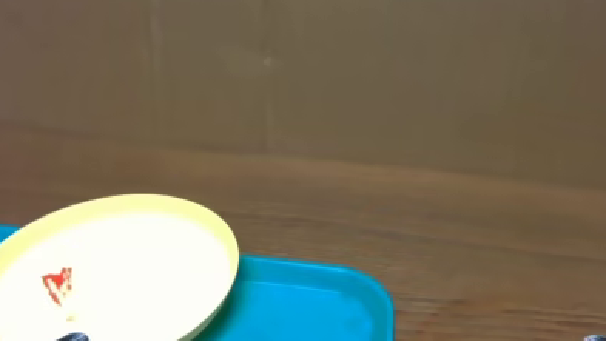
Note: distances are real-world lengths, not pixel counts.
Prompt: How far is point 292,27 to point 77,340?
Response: 0.534 m

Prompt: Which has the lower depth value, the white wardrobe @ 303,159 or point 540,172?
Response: no white wardrobe in this image

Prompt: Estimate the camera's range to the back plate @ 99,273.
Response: 0.397 m

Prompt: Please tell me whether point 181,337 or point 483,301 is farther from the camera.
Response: point 483,301

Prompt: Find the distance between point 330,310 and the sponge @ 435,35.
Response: not in this picture

